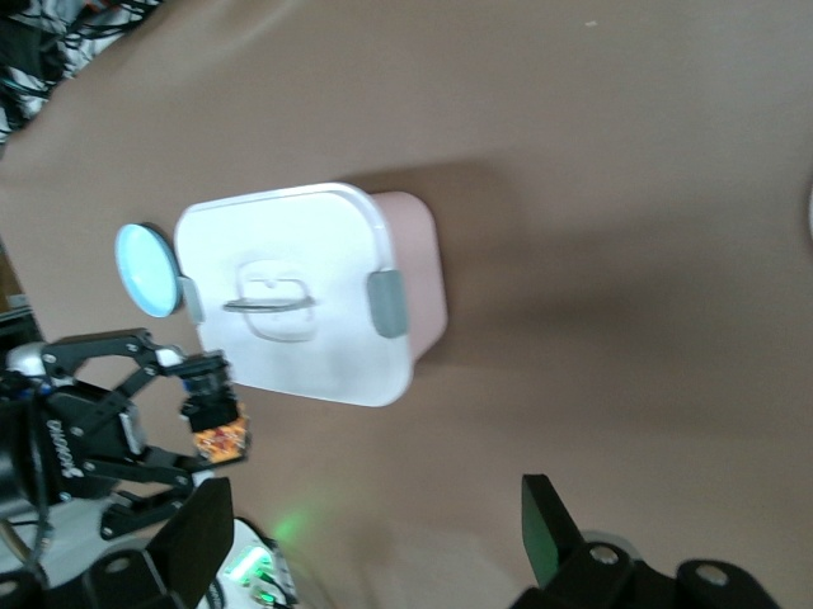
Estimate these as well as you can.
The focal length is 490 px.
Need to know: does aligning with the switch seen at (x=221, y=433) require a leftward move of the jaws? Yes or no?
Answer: Yes
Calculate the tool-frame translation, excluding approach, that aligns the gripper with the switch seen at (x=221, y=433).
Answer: Move the gripper 0.117 m left and 0.048 m down.
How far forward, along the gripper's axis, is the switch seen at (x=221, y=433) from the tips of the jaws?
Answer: Roughly 0.170 m ahead of the tips.
